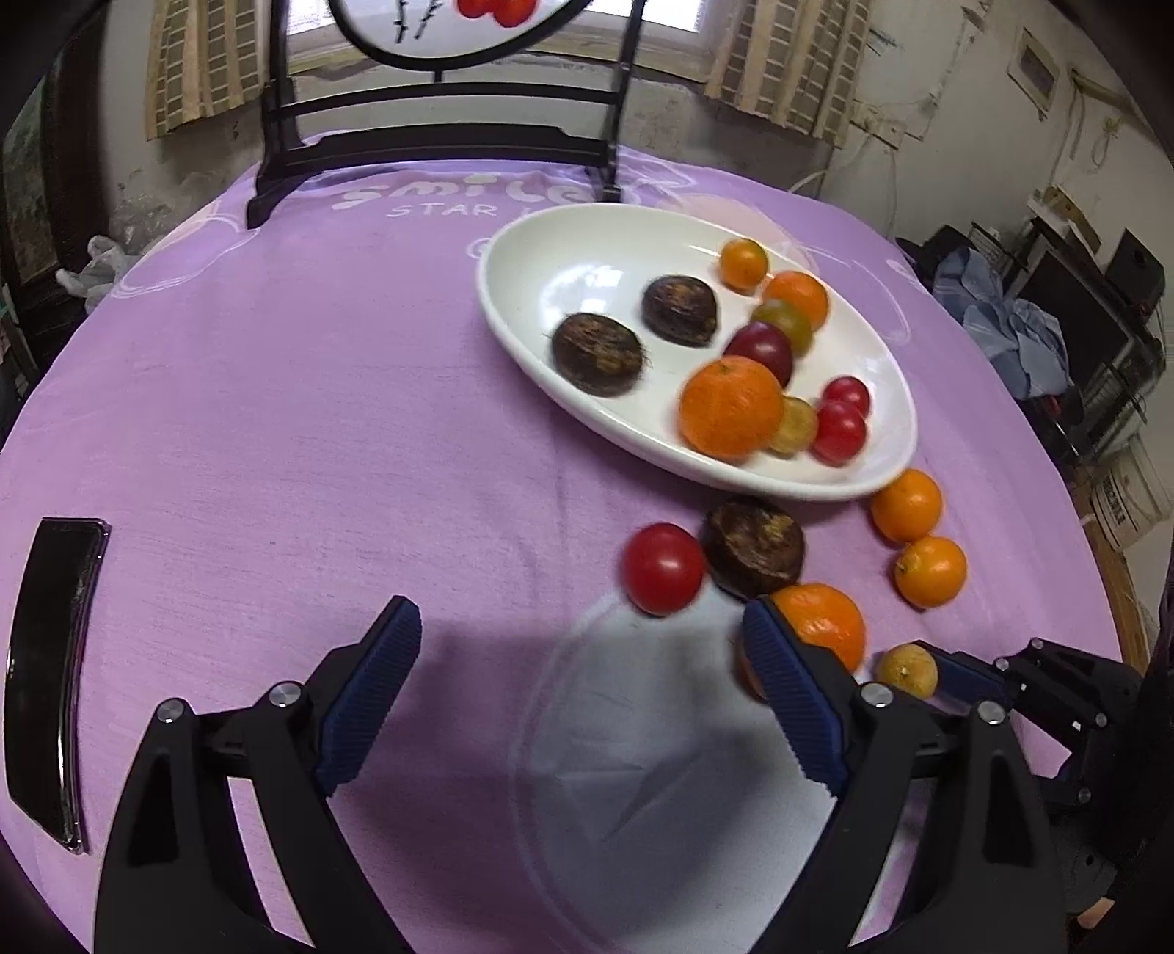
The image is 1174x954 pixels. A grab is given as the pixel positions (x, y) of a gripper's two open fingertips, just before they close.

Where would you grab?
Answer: [[641, 280], [715, 369]]

